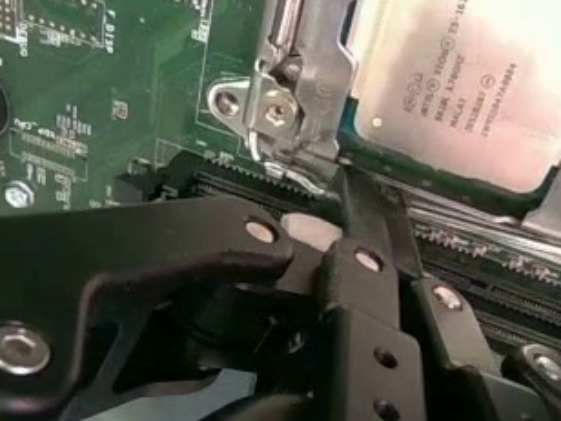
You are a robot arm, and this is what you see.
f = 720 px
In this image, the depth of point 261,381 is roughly 11.1 cm.
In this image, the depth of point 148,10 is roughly 15.6 cm.
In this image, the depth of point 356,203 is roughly 14.6 cm.
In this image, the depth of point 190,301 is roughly 10.5 cm.
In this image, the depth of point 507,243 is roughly 15.4 cm.
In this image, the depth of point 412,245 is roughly 14.1 cm.
